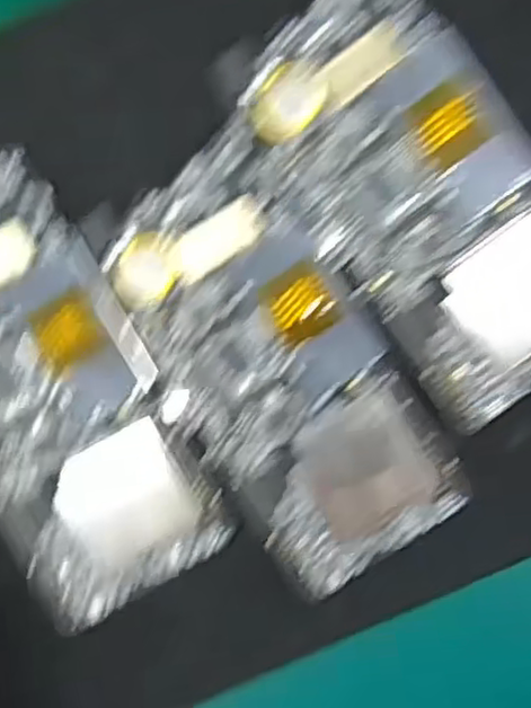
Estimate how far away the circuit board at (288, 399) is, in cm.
27.6
